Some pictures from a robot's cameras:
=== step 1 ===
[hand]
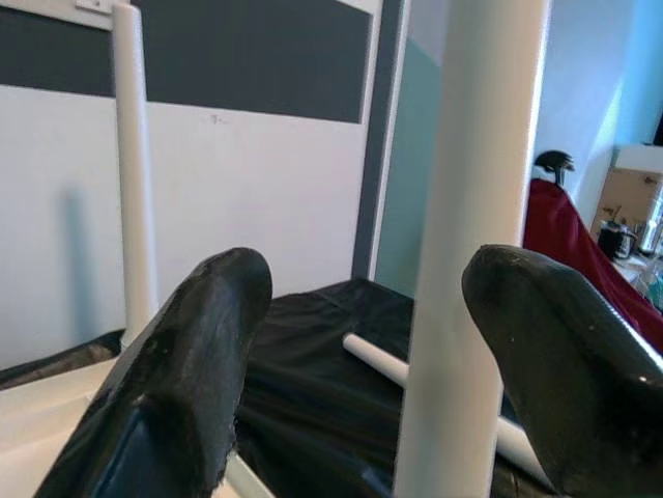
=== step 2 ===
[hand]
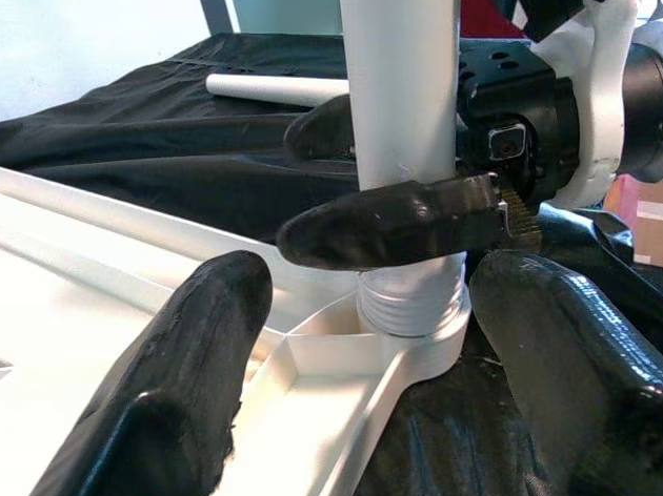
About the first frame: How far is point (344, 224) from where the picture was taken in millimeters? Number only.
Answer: 942
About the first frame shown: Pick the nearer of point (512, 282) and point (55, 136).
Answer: point (512, 282)
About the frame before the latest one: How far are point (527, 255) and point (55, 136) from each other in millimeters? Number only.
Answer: 588
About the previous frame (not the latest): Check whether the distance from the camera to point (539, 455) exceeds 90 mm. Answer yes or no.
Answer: No
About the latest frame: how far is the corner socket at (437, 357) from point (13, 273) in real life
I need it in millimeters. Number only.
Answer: 290
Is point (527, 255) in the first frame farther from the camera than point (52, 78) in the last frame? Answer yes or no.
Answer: No
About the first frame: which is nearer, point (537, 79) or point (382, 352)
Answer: point (537, 79)
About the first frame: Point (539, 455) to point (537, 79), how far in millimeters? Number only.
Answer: 104
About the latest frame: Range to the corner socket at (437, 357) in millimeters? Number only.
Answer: 200
